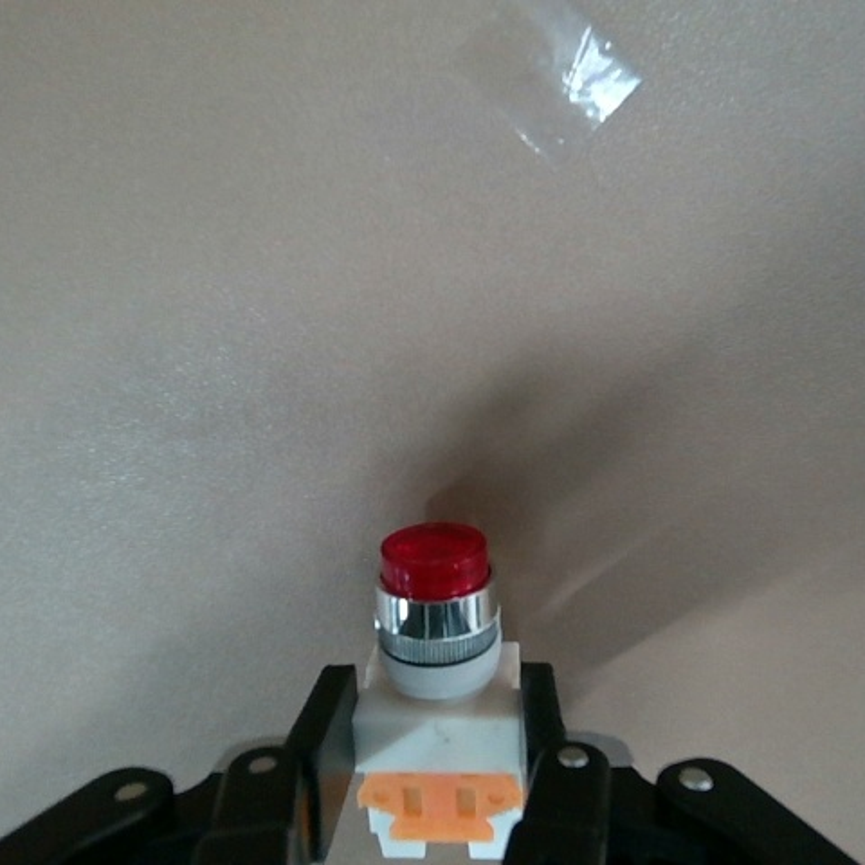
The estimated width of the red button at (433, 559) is 2.1 cm.
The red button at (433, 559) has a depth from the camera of 14.1 cm.
